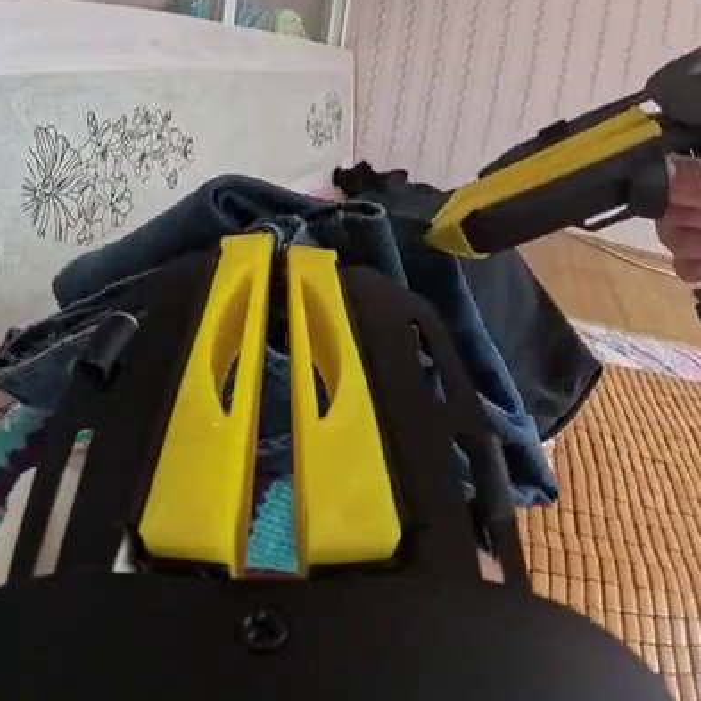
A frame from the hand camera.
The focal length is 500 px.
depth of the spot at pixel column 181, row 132 43.9 inches
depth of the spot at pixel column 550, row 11 80.3 inches
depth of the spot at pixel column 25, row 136 27.2 inches
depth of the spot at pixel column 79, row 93 30.6 inches
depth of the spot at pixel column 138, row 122 37.6 inches
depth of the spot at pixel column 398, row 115 98.5 inches
